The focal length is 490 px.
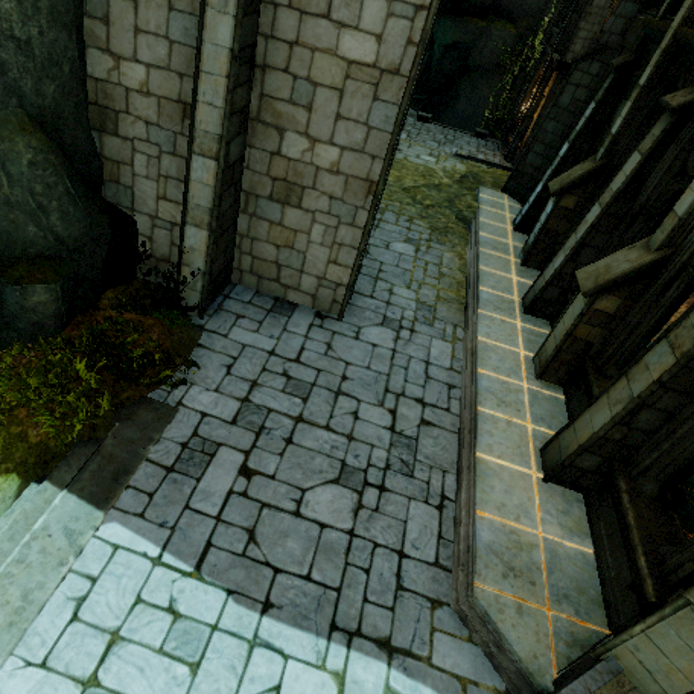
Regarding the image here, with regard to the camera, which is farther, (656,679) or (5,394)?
(5,394)

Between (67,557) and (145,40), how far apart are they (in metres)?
7.61

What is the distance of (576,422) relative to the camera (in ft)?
25.7

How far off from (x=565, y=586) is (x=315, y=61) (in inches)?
332

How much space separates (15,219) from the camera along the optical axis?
6.77 metres

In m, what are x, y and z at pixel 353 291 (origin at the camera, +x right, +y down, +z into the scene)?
(0.10, -1.25, 11.47)

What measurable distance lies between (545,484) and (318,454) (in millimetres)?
3574

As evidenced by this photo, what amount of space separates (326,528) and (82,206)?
611cm

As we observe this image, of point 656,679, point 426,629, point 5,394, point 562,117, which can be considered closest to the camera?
point 656,679

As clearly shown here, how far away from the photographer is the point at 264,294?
10.5 m

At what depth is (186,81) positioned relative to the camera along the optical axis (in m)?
7.79

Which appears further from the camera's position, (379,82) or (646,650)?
(379,82)

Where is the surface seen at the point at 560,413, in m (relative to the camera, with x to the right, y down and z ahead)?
(3.87, 1.26, 9.35)

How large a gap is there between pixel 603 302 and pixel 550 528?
4.03m

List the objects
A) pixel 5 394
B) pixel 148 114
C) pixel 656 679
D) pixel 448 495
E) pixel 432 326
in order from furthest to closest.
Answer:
pixel 432 326, pixel 148 114, pixel 448 495, pixel 5 394, pixel 656 679

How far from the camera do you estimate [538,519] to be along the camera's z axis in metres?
7.26

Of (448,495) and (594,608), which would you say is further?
(448,495)

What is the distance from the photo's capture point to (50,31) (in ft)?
20.4

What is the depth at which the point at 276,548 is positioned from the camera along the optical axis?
20.1 feet

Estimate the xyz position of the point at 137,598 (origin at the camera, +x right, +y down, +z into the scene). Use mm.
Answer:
(-2400, 2884, 5197)

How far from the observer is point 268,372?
864 cm

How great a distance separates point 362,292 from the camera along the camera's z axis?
453 inches

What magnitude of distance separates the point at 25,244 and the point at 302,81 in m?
5.04
